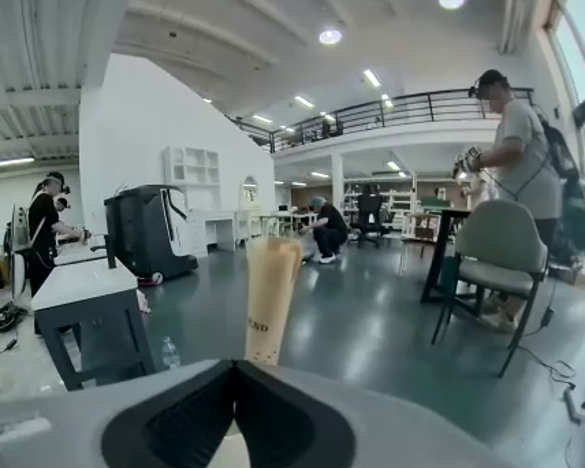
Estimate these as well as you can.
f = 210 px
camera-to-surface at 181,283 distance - 1.89 m
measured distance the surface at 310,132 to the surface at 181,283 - 6.55 m
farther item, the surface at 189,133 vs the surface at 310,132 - the surface at 310,132
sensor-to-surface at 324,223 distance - 2.76 m
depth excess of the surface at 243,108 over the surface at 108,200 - 5.73 m
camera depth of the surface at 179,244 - 2.03 m
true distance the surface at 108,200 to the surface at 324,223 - 2.72 m
